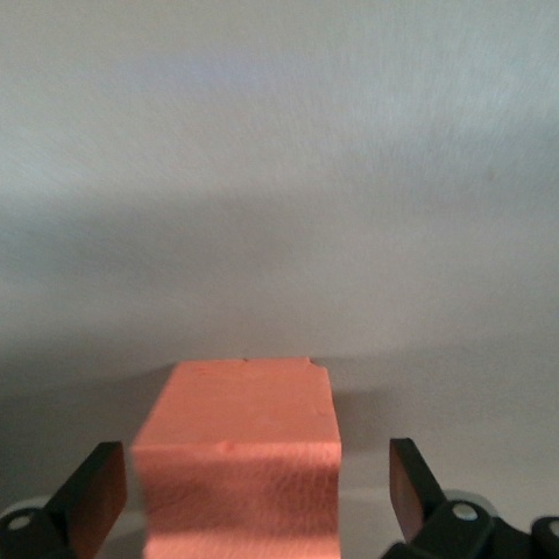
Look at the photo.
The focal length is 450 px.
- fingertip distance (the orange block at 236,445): 41 millimeters
